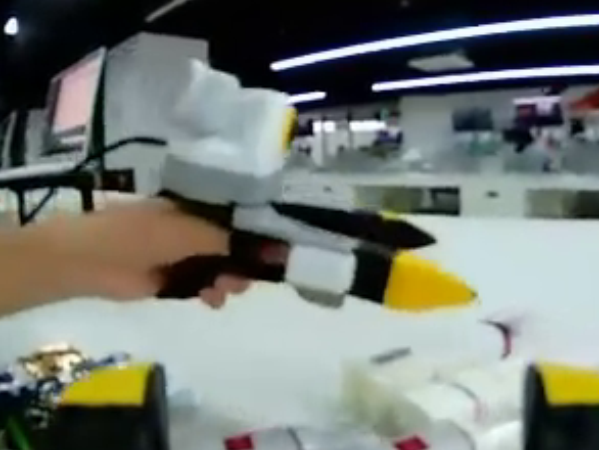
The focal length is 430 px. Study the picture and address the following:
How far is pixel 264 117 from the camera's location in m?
0.224

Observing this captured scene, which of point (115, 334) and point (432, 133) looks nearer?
point (115, 334)

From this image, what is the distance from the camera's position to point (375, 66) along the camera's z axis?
189.68 inches

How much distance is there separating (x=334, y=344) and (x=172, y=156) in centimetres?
25.5

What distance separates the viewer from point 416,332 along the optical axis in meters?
0.423

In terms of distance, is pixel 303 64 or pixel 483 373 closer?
pixel 483 373

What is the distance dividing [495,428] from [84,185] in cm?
101.2

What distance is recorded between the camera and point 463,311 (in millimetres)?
467

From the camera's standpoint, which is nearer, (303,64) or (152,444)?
(152,444)

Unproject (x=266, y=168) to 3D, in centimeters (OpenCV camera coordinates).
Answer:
(-1.8, -3.0, 22.6)

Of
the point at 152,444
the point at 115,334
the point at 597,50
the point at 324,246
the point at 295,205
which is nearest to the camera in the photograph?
the point at 152,444

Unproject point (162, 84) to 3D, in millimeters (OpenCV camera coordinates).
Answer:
(-1724, -1686, 4918)

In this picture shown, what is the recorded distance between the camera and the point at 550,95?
4.317 meters

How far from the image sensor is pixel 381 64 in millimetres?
4795

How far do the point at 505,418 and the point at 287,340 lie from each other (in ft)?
0.797

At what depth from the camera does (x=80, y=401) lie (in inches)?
3.45

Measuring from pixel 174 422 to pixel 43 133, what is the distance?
99.0 centimetres

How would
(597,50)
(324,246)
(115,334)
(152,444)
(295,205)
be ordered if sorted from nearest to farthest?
(152,444), (324,246), (295,205), (115,334), (597,50)

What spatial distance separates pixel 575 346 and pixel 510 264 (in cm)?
34.7

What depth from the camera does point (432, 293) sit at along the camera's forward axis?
224 mm

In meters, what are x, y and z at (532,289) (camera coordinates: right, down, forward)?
(0.315, 0.094, 0.521)

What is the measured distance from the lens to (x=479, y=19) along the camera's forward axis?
4.005 meters

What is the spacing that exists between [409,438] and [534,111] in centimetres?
517.0
